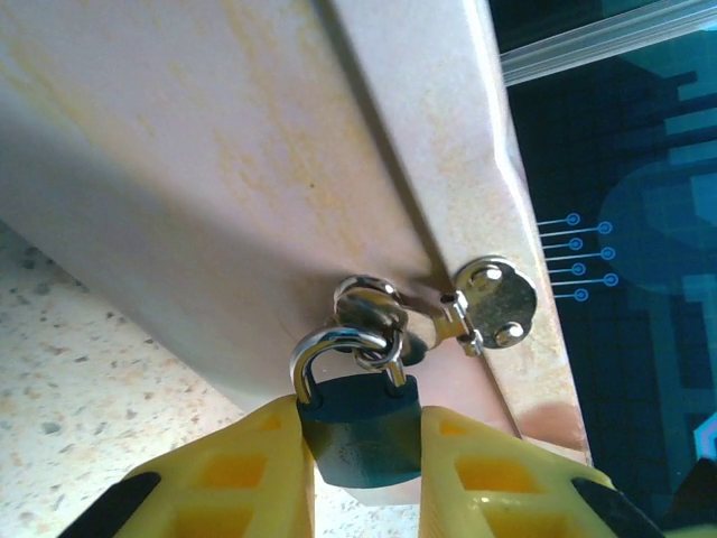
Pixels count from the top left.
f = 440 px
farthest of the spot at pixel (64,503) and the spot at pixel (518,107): The spot at pixel (518,107)
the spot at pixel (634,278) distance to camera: 59 cm
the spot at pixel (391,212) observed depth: 6 cm
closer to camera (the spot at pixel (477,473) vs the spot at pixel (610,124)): The spot at pixel (477,473)
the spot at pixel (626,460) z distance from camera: 57 cm
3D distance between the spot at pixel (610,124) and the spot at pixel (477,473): 69 cm
